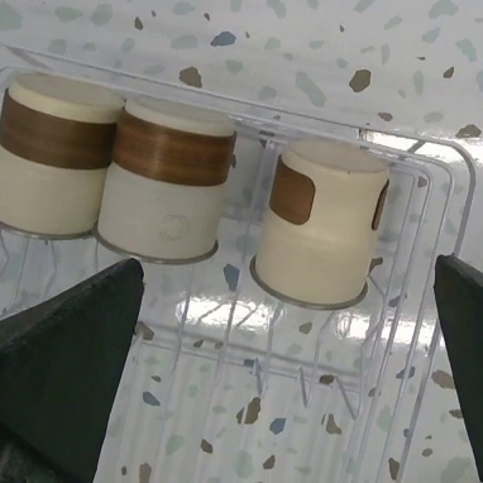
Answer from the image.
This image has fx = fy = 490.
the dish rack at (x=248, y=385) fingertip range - 0.28 metres
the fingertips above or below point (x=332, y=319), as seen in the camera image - above
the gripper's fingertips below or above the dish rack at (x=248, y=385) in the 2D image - above
